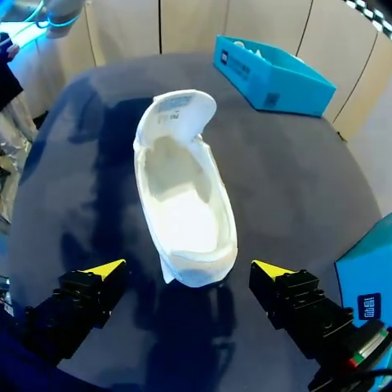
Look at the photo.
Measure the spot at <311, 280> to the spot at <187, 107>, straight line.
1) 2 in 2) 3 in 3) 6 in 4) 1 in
3) 6 in
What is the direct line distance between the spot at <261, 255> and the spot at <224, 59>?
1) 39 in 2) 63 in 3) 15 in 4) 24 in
4) 24 in
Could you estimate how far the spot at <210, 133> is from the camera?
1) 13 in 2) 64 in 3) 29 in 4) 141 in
1) 13 in
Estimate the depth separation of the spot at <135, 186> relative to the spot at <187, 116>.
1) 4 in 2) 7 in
1) 4 in
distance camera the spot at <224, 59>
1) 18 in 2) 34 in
1) 18 in
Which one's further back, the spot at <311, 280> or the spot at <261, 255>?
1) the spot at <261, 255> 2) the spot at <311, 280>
1) the spot at <261, 255>
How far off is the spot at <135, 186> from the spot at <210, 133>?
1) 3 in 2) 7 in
2) 7 in
